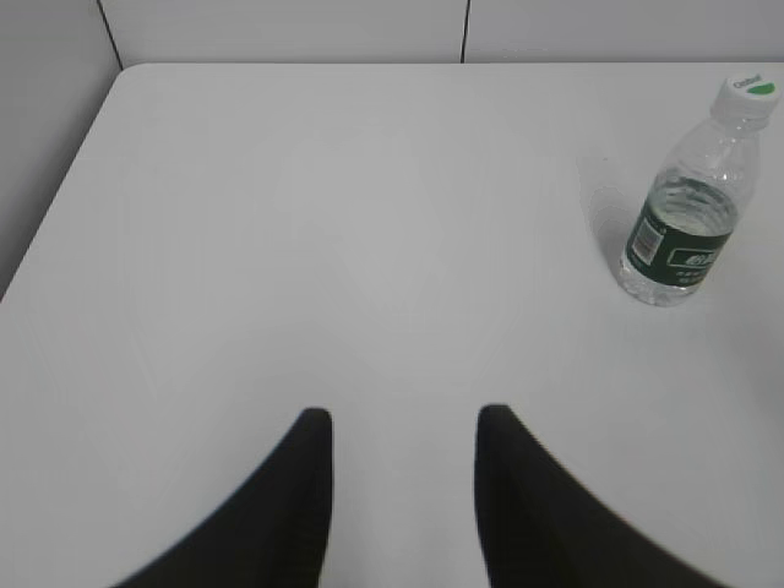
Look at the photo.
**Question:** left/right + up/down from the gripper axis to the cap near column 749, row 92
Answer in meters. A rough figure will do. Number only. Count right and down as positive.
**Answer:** [+0.20, -0.04]

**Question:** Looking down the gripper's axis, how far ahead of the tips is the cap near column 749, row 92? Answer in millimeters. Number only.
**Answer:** 266

